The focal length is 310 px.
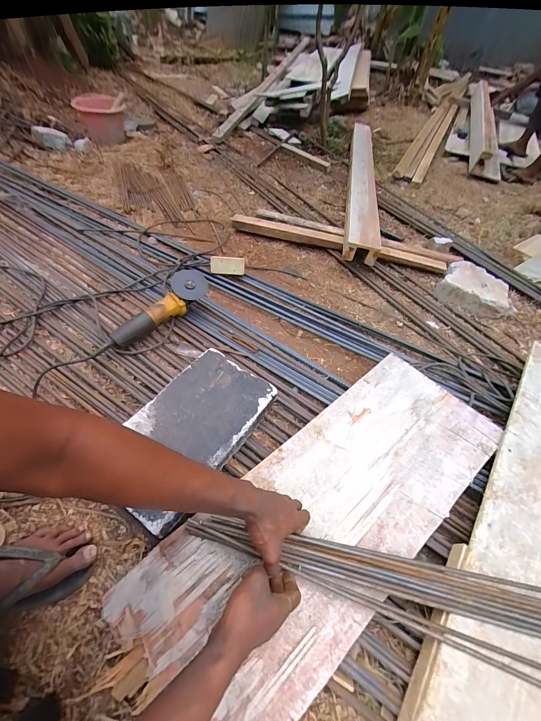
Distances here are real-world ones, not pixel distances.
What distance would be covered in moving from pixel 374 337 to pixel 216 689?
0.84 metres

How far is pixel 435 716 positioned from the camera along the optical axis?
417mm

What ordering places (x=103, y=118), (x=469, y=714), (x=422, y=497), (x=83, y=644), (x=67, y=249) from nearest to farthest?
(x=469, y=714) → (x=83, y=644) → (x=422, y=497) → (x=67, y=249) → (x=103, y=118)

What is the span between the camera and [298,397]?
0.78 m

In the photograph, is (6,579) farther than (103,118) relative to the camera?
No

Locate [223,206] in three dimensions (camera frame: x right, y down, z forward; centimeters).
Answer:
(-21.3, -69.3, 137.5)

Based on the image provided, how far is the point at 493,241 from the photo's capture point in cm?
140.5

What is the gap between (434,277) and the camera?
1.16 metres

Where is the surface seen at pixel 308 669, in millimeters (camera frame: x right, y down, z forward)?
(55, 450, 445)

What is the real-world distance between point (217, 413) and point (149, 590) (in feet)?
1.01

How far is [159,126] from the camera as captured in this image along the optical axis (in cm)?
216.6

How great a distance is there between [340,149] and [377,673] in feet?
8.13

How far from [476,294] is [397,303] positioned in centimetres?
25.8

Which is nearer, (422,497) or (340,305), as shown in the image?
(422,497)

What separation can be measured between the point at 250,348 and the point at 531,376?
0.70 meters

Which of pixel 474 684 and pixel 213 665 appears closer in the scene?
pixel 213 665

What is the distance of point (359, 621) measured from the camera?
0.49m

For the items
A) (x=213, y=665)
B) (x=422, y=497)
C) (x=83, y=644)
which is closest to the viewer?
(x=213, y=665)

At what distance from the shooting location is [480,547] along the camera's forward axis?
54.1 centimetres

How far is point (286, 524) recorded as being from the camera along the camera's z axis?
0.46 meters

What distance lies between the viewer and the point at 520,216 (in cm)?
158.4

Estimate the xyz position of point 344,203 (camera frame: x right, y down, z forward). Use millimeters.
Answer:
(381, -812, 1581)

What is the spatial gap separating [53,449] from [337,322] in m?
0.84
